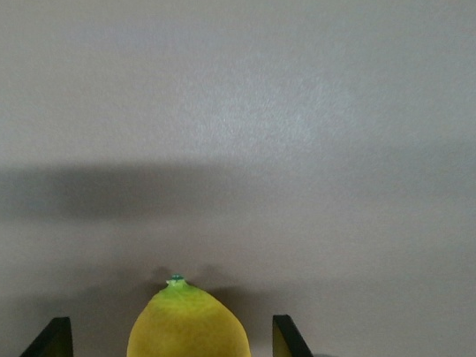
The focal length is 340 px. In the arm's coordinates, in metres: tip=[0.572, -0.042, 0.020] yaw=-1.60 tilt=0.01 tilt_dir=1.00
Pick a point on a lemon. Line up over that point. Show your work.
Lemon: pixel (189, 353)
Spot straight below the gripper: (173, 321)
Offset right in the image ≈ 0.008 m
Offset up in the image ≈ 0.000 m
Image right, in the arm's axes = (cos(yaw), sin(yaw)) = (cos(-1.60), sin(-1.60)) = (-0.029, -1.000)
Image up, in the arm's axes = (-sin(yaw), cos(yaw)) = (1.000, -0.029)
Move = offset right * image right + offset up * image up = 0.008 * (-0.029, -1.000) + 0.000 * (1.000, -0.029) = (0.000, -0.008) m
New position = tip + move = (0.572, -0.042) + (0.000, -0.008) = (0.572, -0.050) m
Length of the move = sqrt(0.000^2 + (-0.008)^2) = 0.008 m
Lined up already (within 0.02 m)? 0.008 < 0.02, so yes
